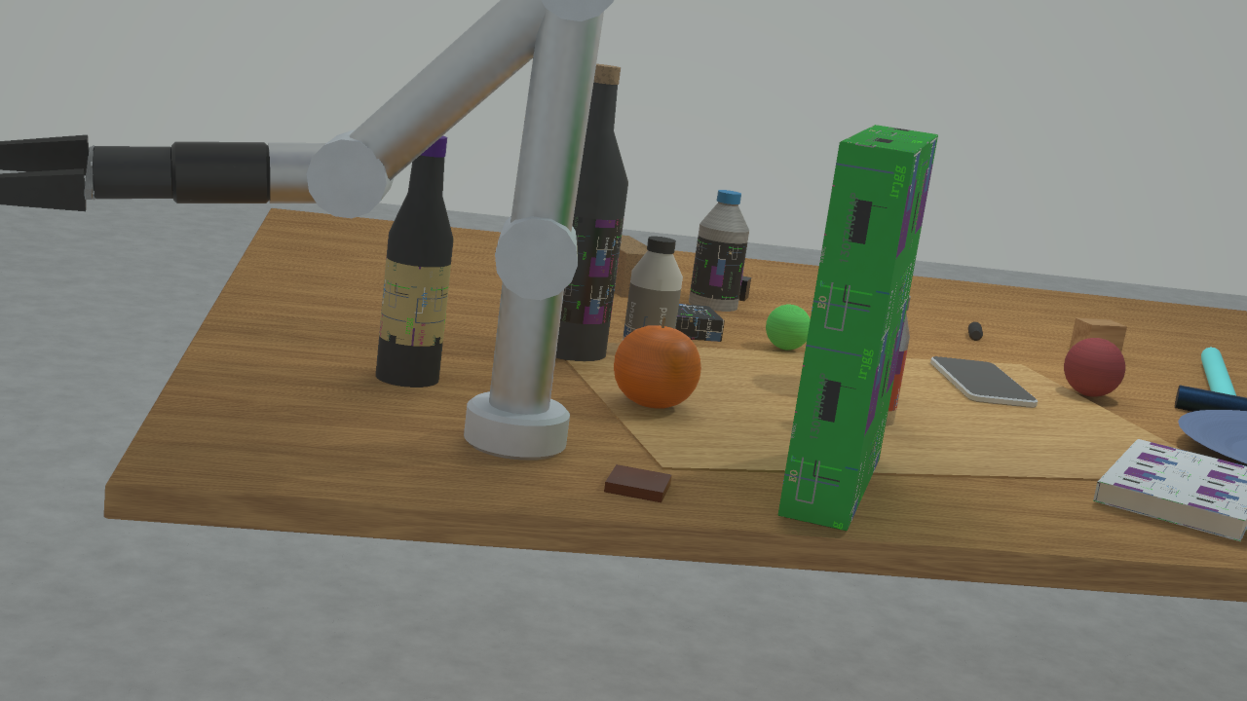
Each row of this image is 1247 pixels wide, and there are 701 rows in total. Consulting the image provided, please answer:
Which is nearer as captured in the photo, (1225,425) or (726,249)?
(1225,425)

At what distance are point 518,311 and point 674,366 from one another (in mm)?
217

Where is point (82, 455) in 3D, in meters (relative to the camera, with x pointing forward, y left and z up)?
(2.836, 1.025, -0.198)

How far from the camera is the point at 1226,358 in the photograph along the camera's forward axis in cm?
201.3

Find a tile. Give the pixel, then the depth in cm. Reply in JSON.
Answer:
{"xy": [637, 483], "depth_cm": 118.9}

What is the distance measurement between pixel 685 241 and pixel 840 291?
486.1 cm

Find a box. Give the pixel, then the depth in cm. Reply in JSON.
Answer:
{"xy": [856, 322], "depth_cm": 112.8}

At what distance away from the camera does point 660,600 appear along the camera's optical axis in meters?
2.531

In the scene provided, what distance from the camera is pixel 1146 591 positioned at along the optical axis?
3.924 ft

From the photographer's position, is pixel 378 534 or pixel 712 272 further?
pixel 712 272

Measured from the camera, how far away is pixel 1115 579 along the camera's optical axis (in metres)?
1.190

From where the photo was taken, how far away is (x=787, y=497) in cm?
117.1

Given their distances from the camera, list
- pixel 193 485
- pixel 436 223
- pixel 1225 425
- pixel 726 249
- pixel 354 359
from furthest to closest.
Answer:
pixel 726 249
pixel 1225 425
pixel 354 359
pixel 436 223
pixel 193 485

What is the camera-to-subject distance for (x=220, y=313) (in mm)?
1560

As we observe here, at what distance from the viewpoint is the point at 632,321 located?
160.5 centimetres

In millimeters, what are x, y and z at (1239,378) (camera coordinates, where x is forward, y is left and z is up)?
(1905, -784, -35)

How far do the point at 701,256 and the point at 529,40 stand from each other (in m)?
0.732

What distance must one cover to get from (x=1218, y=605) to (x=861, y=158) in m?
2.088

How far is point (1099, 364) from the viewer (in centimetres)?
165.9
